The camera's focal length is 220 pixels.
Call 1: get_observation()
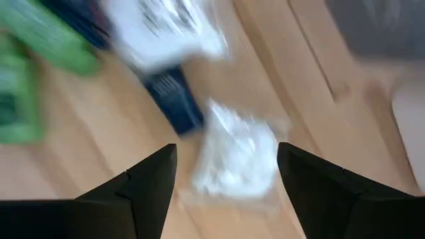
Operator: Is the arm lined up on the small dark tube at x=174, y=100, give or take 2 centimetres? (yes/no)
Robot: no
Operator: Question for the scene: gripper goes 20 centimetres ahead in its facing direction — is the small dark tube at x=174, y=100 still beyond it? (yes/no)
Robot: no
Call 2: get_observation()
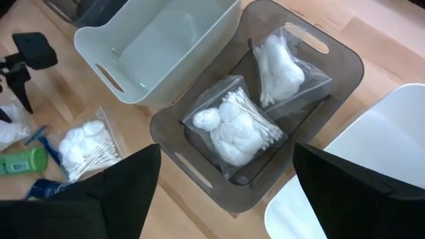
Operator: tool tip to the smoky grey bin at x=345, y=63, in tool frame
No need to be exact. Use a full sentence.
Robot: For the jaws to reach the smoky grey bin at x=345, y=63, they need to travel 12 centimetres right, 3 centimetres up and 12 centimetres forward.
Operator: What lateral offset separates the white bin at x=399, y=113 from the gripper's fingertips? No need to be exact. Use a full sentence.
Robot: Taken left-right from the claw, the white bin at x=399, y=113 is located 19 centimetres right.
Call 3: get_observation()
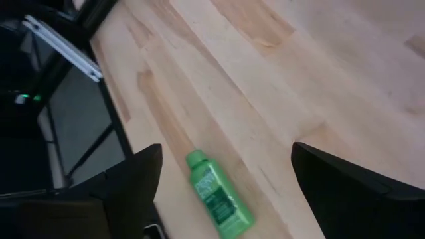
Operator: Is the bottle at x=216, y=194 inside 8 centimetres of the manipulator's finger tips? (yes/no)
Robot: no
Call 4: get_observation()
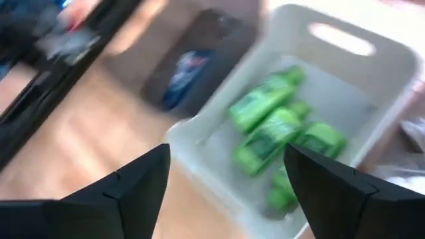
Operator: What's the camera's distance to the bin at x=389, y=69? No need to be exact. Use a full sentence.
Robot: The distance from the camera to the bin at x=389, y=69 is 18 centimetres.
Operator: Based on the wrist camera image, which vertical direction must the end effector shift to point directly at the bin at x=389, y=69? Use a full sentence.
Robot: In the gripper's camera frame, the direction toward the bin at x=389, y=69 is up.
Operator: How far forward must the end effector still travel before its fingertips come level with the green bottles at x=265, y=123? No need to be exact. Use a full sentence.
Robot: Measured along the approach axis, the fingertips are short of the green bottles at x=265, y=123 by 13 centimetres.
